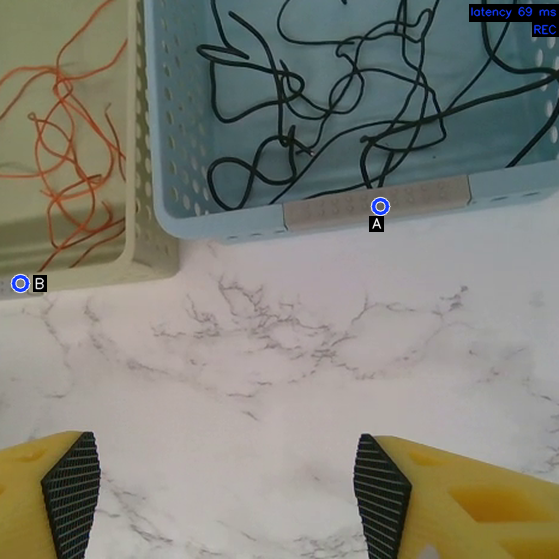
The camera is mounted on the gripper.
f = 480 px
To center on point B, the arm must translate left.
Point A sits 5.8 inches from the gripper's fingertips.
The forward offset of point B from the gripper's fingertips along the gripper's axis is 6.3 inches.
